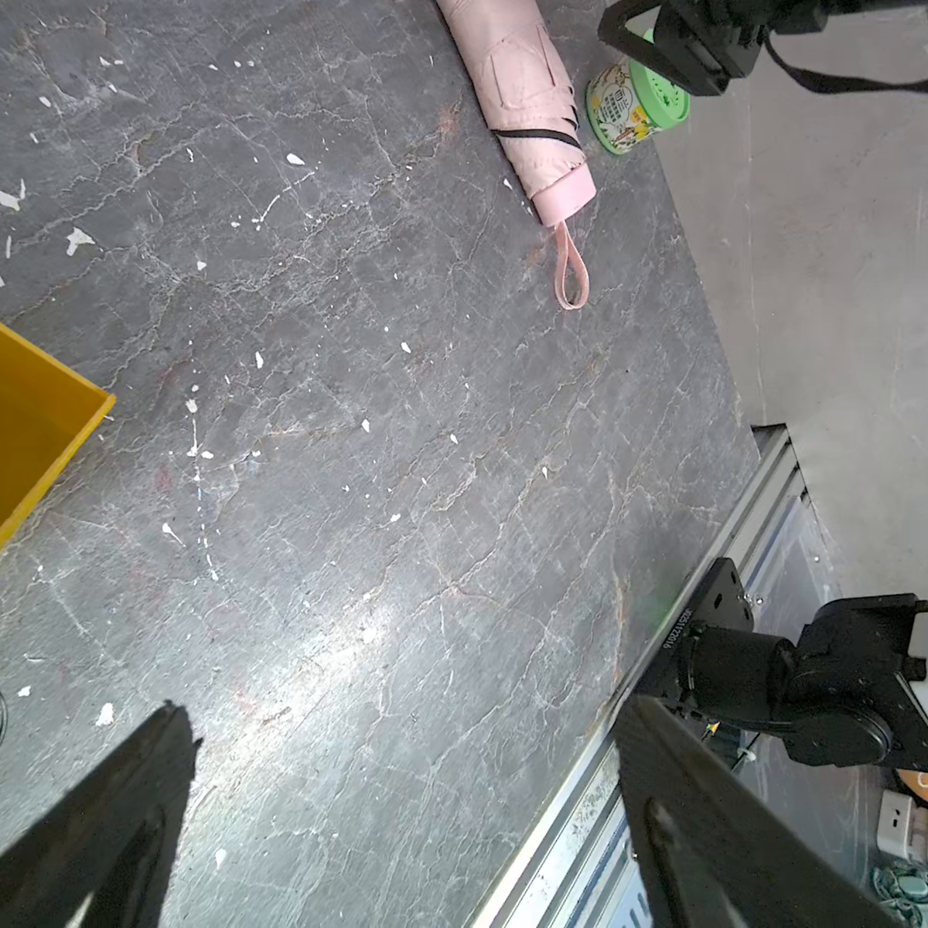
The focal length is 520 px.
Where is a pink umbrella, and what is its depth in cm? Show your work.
Location: (523, 88)
Endpoints: (507, 155), (578, 126)
Span in pixels = sqrt((578 - 507)^2 + (155 - 126)^2) = 77 px
True span ≈ 5.0 cm
Depth = focal length * true span / span in pixels = 520 * 5.0 / 77 = 33.8 cm
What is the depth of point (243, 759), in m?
0.216
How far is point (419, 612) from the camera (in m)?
0.275
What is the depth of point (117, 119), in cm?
21.7
